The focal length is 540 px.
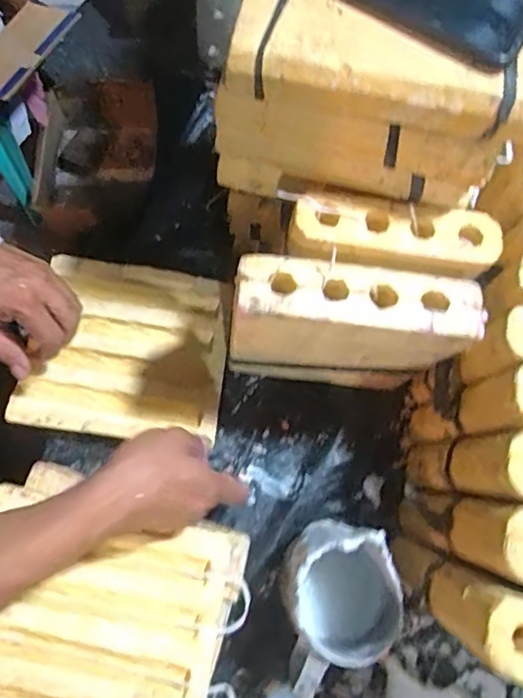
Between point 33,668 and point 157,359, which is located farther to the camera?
point 157,359

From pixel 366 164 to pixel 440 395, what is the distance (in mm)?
204

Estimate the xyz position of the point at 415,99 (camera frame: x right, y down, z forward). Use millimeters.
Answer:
(98, -165, 343)

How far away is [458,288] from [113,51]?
4.607 feet

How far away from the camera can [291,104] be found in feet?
1.204

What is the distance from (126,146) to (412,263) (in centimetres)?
116.5

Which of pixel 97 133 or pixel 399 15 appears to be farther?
pixel 97 133

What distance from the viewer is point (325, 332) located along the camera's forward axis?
0.427m

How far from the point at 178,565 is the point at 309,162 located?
35.2 cm

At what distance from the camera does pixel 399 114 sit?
361mm

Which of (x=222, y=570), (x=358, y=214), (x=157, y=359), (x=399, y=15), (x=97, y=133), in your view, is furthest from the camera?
(x=97, y=133)

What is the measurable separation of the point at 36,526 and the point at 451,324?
0.320 meters

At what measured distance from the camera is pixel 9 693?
0.449 m

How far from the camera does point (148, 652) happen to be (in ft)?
1.536

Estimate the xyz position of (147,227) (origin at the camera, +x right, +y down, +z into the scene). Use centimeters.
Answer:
(-31.9, -34.6, 142.3)

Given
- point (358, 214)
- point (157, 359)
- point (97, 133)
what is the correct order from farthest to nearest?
point (97, 133)
point (157, 359)
point (358, 214)

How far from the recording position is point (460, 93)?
0.339 meters

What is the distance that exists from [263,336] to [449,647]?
0.346 metres

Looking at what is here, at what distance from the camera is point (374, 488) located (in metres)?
0.584

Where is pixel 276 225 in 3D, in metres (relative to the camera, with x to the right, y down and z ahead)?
(0.012, -0.126, 0.520)

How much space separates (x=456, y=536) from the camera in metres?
0.453

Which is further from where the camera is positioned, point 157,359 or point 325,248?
point 157,359

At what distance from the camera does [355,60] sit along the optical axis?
337 millimetres
